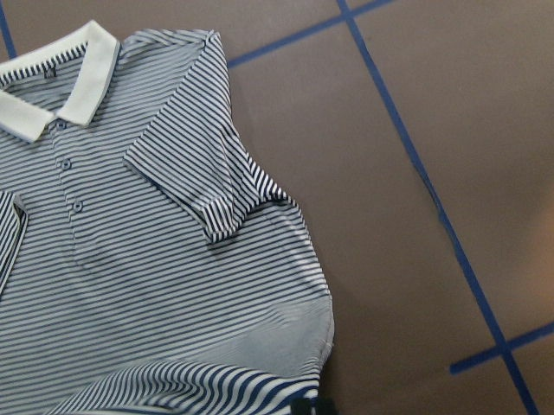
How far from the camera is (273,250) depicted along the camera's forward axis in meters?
0.432

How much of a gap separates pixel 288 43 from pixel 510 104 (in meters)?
0.263

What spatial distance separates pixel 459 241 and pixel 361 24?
0.908 ft

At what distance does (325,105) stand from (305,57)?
66mm

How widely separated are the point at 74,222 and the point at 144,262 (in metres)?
0.092

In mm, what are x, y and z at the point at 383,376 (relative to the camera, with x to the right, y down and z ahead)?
(105, 171, 402)

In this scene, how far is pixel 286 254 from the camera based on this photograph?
42.8 centimetres

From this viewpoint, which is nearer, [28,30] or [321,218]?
[321,218]

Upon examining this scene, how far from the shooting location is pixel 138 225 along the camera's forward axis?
0.441 meters

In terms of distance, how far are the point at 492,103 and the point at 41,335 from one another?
1.824 ft

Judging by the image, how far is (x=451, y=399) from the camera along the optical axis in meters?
0.394

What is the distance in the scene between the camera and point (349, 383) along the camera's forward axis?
1.321 feet

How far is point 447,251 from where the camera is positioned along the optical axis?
0.423 meters

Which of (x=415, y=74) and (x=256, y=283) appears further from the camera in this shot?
(x=415, y=74)

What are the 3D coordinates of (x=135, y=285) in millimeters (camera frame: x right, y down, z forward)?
(-153, 85, 429)

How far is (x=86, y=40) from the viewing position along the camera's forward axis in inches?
19.01

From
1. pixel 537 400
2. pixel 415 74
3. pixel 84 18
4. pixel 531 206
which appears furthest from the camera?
pixel 84 18

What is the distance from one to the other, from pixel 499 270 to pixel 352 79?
26.3cm

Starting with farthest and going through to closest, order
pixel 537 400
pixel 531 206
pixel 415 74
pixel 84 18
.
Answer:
pixel 84 18, pixel 415 74, pixel 531 206, pixel 537 400

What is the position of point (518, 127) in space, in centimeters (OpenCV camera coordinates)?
(26.6, -8.8, 44.4)

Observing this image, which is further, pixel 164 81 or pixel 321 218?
pixel 164 81

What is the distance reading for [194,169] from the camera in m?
0.449

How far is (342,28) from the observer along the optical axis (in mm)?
479
